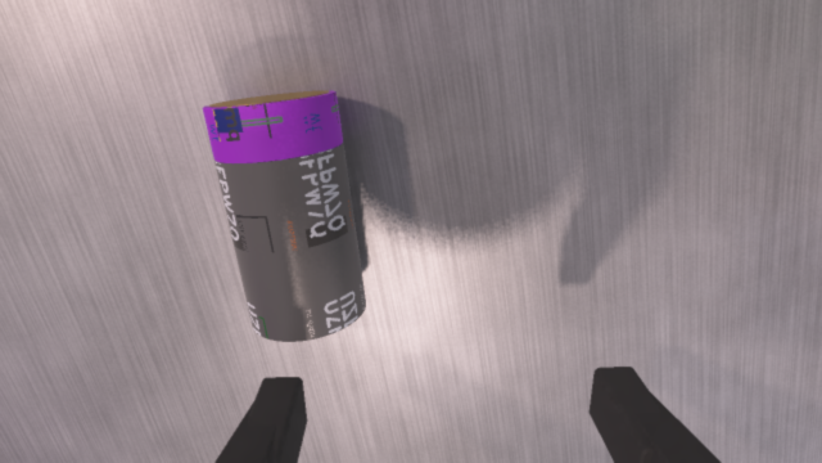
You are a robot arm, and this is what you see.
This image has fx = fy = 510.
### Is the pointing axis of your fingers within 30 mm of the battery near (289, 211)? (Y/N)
N

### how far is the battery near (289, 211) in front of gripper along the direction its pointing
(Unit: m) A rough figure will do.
Approx. 0.01 m.

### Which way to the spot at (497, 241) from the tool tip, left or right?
My answer: right.

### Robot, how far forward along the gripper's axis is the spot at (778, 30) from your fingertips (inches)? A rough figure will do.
Estimated 2 in.

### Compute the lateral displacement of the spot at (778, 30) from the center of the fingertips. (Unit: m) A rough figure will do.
About 0.09 m to the right.

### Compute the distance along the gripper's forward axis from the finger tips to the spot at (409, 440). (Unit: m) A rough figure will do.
Approximately 0.04 m.

